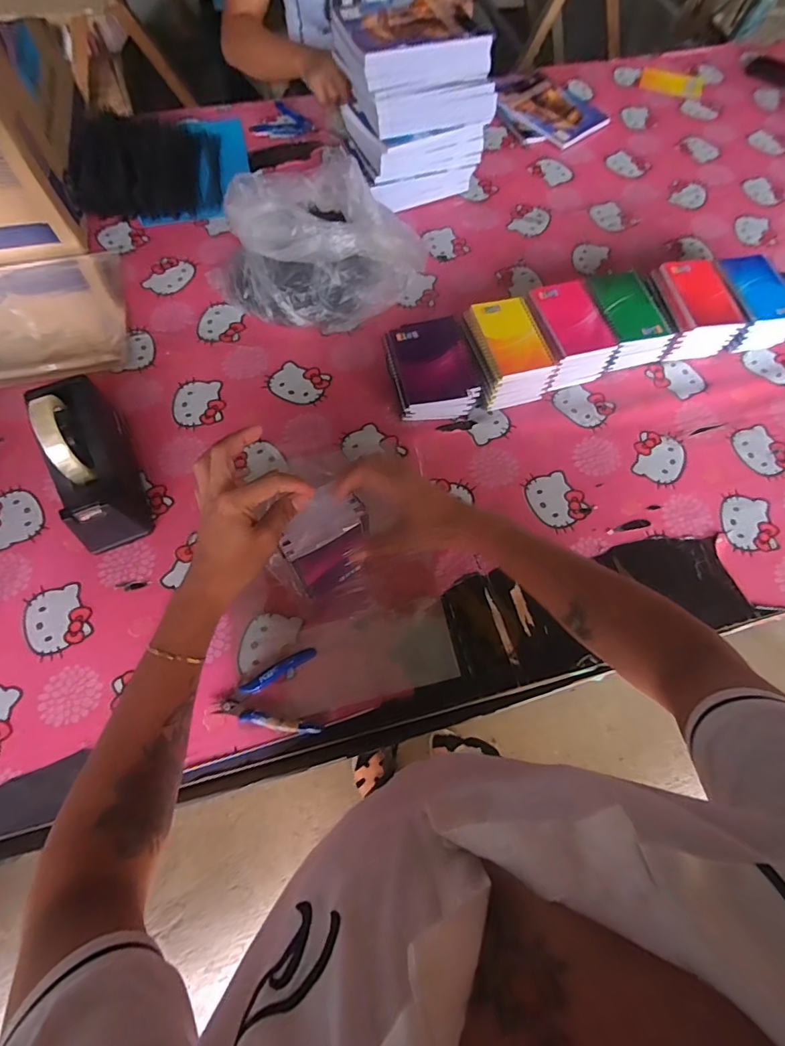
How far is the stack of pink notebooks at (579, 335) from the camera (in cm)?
71.5
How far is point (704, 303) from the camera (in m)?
0.705
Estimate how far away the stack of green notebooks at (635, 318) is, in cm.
73.1
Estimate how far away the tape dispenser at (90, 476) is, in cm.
58.5
